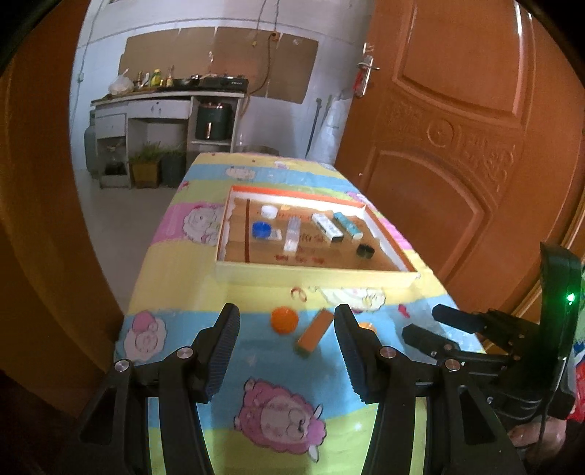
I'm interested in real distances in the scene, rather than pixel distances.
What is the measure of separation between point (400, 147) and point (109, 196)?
6.224 feet

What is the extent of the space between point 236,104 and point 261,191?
1.315 meters

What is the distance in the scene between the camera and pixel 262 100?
64.63 inches

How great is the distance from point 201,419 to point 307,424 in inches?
3.66

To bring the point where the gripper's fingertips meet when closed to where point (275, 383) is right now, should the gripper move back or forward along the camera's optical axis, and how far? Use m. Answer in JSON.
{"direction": "forward", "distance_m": 0.055}

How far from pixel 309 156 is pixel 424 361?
1541mm

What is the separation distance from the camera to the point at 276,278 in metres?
0.275

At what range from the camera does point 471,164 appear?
43.8cm

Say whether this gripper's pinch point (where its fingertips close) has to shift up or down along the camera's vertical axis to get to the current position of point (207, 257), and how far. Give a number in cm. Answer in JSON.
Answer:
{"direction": "up", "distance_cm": 2.5}

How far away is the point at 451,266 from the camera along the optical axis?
1.818 feet

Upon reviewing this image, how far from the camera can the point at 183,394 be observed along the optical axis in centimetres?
5.4

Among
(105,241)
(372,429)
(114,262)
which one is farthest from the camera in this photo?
(105,241)

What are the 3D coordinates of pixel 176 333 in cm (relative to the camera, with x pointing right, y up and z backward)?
(-11.6, -8.5, -20.0)

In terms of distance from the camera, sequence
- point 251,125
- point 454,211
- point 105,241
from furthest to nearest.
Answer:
1. point 251,125
2. point 105,241
3. point 454,211

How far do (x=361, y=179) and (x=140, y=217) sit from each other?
1.295 m

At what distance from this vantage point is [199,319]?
222mm

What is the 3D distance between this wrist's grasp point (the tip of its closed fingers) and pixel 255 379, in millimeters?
106

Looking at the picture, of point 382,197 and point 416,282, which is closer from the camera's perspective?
point 416,282

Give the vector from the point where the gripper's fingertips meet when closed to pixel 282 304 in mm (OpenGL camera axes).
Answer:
(-7, -30, -132)

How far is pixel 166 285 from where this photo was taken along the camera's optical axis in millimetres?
245

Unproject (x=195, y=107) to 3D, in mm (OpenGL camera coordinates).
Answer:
(-649, 989, -1236)

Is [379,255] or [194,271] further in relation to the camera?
[379,255]

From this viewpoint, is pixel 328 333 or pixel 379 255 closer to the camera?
pixel 328 333

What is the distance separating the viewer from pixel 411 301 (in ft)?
1.023

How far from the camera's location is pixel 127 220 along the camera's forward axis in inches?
45.47

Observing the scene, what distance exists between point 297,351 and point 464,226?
594 mm

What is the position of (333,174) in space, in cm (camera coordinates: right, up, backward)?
(15.0, 25.8, -73.0)
